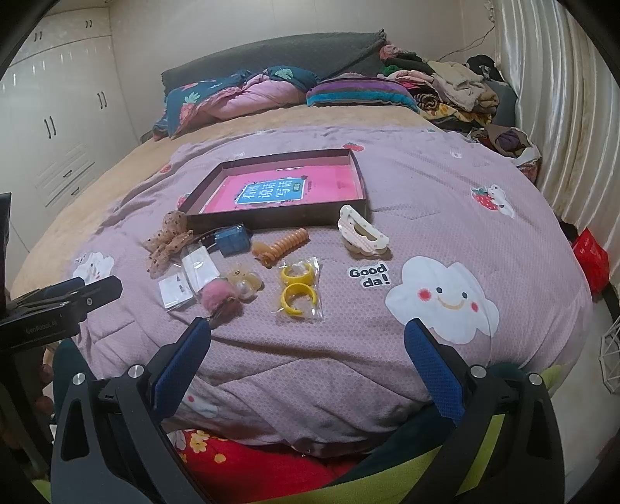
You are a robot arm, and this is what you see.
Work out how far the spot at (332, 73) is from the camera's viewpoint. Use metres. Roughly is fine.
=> 1.61 m
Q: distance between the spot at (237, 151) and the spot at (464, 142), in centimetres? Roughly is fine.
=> 70 cm
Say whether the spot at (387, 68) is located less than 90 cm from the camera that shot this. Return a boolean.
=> False
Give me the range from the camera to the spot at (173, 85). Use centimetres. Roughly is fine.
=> 162 cm
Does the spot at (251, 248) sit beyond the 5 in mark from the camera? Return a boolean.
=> True
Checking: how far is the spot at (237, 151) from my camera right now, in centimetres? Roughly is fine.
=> 63 cm
